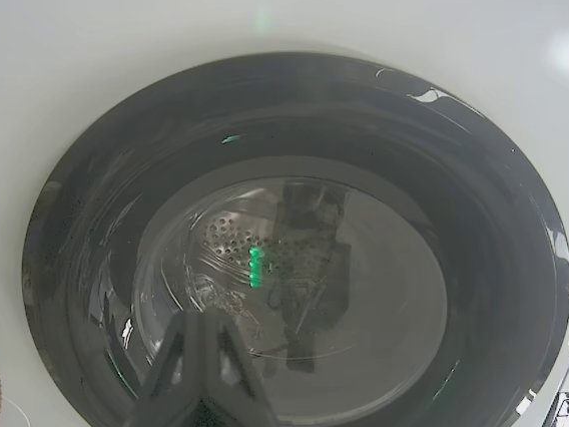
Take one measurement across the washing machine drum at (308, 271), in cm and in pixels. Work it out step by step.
Physical size ≈ 43.6 cm
Edges: (42, 191), (558, 347)
Apparent size = sqrt((558 - 42)^2 + (347 - 191)^2) = 539 px
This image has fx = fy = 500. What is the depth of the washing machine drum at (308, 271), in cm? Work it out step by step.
Distance from the camera = focal length * physical size / apparent size = 500 * 43.6 / 539 = 40.4 cm
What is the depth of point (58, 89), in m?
0.37
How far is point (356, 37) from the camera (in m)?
0.33
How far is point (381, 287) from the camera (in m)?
0.47
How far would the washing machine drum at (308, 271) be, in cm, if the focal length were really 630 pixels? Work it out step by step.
Distance from the camera = focal length * physical size / apparent size = 630 * 43.6 / 539 = 51.0 cm
